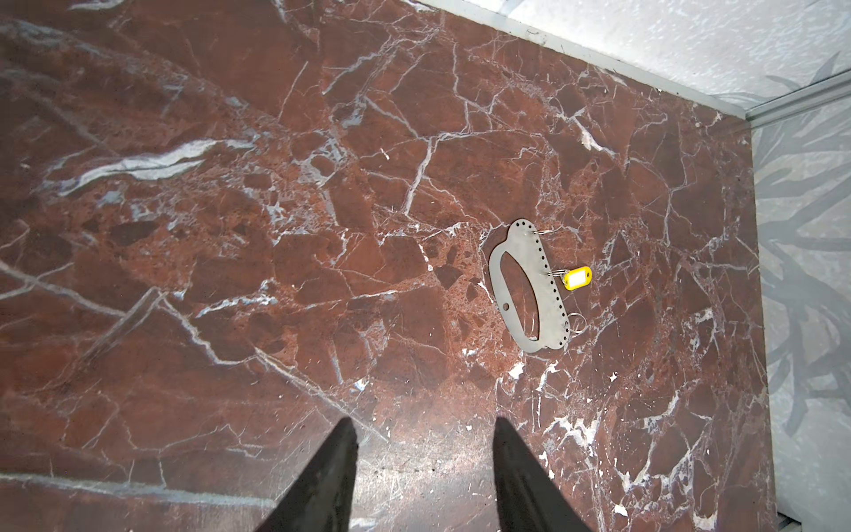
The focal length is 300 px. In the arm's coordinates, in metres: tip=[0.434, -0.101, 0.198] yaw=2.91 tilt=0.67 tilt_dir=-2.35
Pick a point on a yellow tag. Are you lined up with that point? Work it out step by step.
Yellow tag: at (577, 278)
Going straight down, the gripper lands at: (340, 347)
Gap right in the image ≈ 0.282 m
Gap up in the image ≈ 0.061 m
Image right, in the arm's axes = (cos(yaw), sin(yaw)) = (cos(2.91), sin(2.91)) = (-0.973, 0.230)
Image up, in the arm's axes = (-sin(yaw), cos(yaw)) = (-0.230, -0.973)
Move = gap right × image right + gap up × image up = 0.282 × (-0.973, 0.230) + 0.061 × (-0.230, -0.973) = (-0.288, 0.006) m
Goal = tip + move = (0.434, -0.101) + (-0.288, 0.006) = (0.146, -0.095) m
Length of the move = √((-0.288)² + 0.006²) = 0.288 m
Lined up (within 0.02 m)? 0.288 ≥ 0.02, so no
